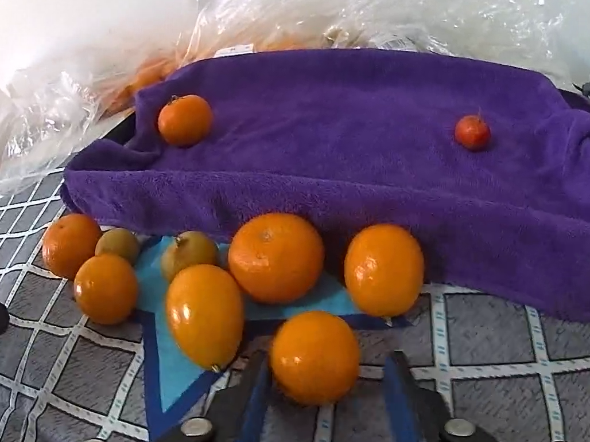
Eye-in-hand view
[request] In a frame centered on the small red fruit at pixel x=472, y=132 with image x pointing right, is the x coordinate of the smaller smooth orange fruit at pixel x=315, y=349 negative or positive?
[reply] negative
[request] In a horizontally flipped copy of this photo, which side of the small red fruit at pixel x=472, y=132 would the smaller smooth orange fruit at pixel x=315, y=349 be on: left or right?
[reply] right
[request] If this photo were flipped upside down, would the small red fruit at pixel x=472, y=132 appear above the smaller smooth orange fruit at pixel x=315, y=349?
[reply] no
